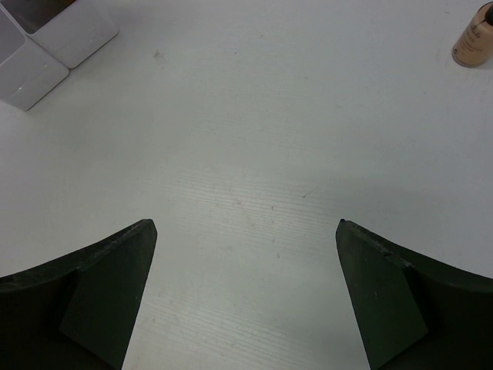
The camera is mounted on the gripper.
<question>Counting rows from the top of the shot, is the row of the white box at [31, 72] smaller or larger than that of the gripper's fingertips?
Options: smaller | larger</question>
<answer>smaller</answer>
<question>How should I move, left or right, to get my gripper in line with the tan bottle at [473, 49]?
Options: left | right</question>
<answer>right</answer>
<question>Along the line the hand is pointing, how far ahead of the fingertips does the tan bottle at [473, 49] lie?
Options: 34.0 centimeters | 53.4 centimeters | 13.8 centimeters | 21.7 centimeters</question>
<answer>21.7 centimeters</answer>
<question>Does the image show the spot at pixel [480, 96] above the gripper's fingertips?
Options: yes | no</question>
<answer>yes</answer>
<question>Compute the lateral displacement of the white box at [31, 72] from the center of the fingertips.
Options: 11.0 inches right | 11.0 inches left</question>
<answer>11.0 inches left</answer>
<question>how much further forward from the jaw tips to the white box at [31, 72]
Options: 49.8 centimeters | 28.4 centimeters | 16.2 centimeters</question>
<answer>28.4 centimeters</answer>
